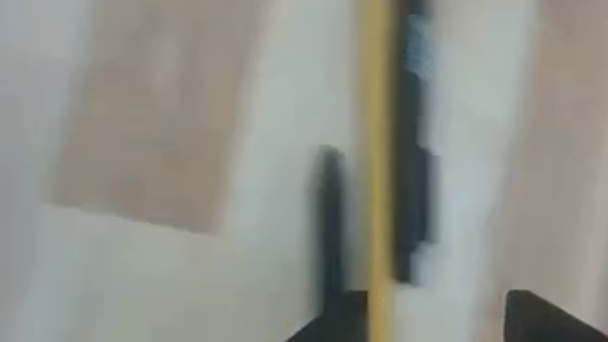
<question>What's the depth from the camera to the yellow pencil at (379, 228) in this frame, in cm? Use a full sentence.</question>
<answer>In camera coordinates, the yellow pencil at (379, 228) has a depth of 18.2 cm.</answer>
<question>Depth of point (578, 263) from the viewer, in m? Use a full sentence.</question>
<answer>The estimated depth of point (578, 263) from the camera is 0.194 m.</answer>
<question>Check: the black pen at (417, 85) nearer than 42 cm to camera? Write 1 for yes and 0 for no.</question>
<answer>1</answer>
